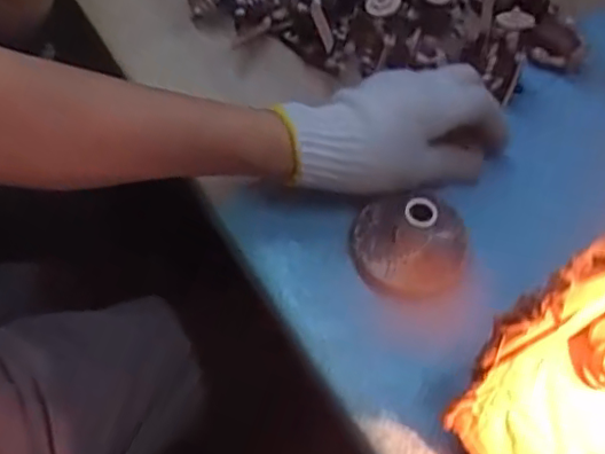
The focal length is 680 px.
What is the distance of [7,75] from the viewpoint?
39.2 centimetres

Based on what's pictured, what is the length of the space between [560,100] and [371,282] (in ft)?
0.722

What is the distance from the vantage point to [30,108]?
0.394m

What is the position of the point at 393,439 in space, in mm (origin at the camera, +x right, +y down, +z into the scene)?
(56, 130, 415)

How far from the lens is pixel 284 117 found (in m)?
0.446

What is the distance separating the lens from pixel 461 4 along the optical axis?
56.1cm

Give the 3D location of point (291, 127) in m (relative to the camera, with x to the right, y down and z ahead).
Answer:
(-0.007, -0.065, 0.441)

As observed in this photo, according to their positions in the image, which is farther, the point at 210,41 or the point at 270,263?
the point at 210,41

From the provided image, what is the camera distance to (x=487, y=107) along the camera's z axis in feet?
1.572

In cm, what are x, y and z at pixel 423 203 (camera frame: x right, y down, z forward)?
(7.8, -1.5, 43.7)

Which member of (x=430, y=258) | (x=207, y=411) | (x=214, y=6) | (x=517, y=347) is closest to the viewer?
(x=517, y=347)

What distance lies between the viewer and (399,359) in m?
0.439

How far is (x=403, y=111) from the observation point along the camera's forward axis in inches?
17.64

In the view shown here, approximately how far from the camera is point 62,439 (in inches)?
21.88

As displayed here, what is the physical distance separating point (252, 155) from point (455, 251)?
154 millimetres

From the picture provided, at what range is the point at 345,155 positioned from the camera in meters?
0.444

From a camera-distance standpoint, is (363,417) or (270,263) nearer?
(363,417)

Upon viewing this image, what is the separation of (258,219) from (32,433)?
0.848 feet

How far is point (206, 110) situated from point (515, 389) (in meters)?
0.256

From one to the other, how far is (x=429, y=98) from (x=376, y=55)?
11.1 centimetres

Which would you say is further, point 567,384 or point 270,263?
point 270,263

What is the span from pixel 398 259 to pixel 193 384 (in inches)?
10.56

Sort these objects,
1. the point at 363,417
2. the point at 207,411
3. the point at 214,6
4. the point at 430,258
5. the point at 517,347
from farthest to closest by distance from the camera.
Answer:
the point at 207,411
the point at 214,6
the point at 430,258
the point at 363,417
the point at 517,347
